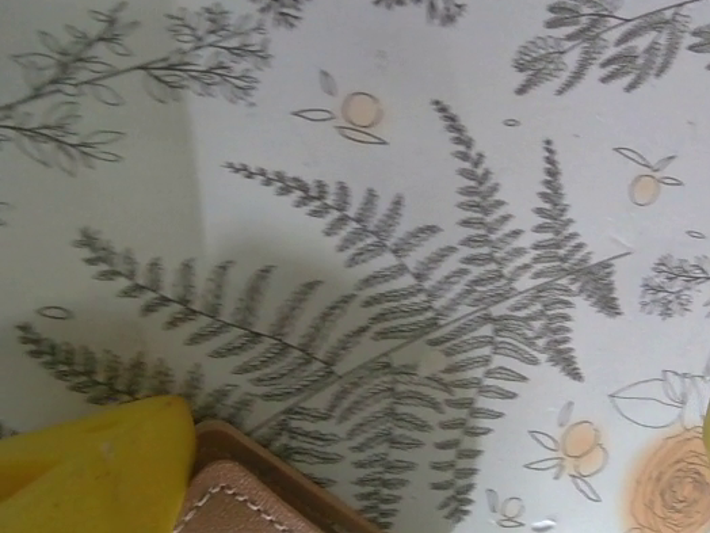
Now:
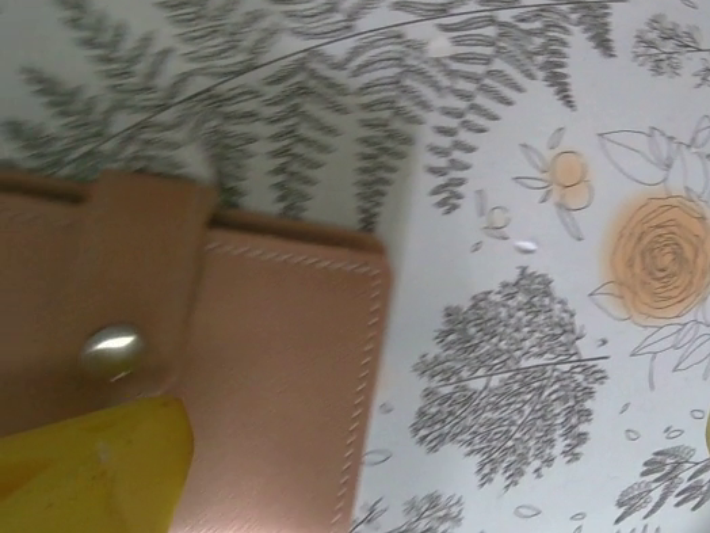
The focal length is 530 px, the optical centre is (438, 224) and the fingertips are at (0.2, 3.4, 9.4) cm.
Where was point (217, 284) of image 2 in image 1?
out of view
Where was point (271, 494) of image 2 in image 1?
out of view
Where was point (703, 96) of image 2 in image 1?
out of view
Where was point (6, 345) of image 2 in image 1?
out of view
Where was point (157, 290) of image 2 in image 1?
out of view
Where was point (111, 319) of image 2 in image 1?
out of view
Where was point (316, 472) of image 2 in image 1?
out of view
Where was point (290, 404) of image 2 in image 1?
out of view
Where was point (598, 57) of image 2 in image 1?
[603, 319]
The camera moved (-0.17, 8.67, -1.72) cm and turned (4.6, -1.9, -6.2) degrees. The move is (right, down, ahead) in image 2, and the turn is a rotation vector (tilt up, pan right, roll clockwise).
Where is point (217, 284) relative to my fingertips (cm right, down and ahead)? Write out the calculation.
Match in image 1: out of view, so can't triangulate
Depth ≈ 10.8 cm
Right of the camera = (x - centre x) · depth / focal length = (217 - 438) · 10.8 / 530 = -4.5 cm
Down from the camera = (y - centre y) · depth / focal length = (284 - 224) · 10.8 / 530 = 1.2 cm
From the fingertips = (right, down, depth) - fingertips = (-4.5, 1.2, 10.8) - (0.2, 3.4, 9.4) = (-4.7, -2.2, 1.4) cm
Between the fingers? no
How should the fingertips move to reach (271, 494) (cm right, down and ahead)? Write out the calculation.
Match in image 1: out of view, so can't triangulate
Depth ≈ 11.5 cm
Right of the camera = (x - centre x) · depth / focal length = (271 - 438) · 11.5 / 530 = -3.6 cm
Down from the camera = (y - centre y) · depth / focal length = (494 - 224) · 11.5 / 530 = 5.9 cm
From the fingertips = (right, down, depth) - fingertips = (-3.6, 5.9, 11.5) - (0.2, 3.4, 9.4) = (-3.8, 2.5, 2.1) cm
Between the fingers? no
